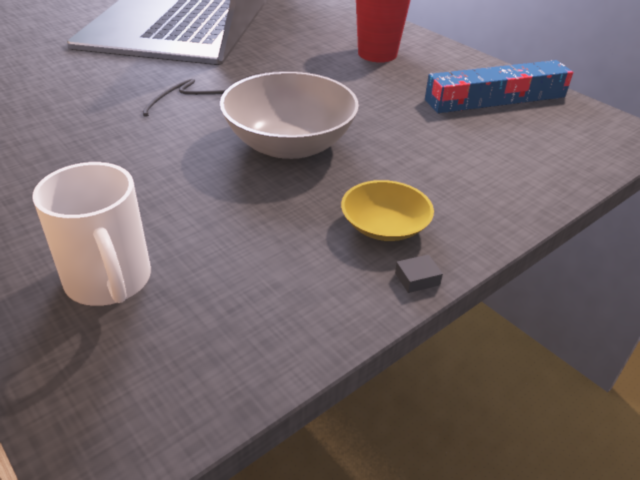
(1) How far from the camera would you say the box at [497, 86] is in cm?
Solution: The box at [497, 86] sits about 76.4cm away.
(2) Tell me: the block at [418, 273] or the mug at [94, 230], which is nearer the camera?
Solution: Pretty sure it's the mug.
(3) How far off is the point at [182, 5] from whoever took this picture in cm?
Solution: It's 99.5cm away.
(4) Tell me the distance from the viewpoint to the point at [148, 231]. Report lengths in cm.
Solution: Maybe 56.6cm.
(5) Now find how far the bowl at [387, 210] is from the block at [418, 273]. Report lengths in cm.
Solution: 10.3cm or so.
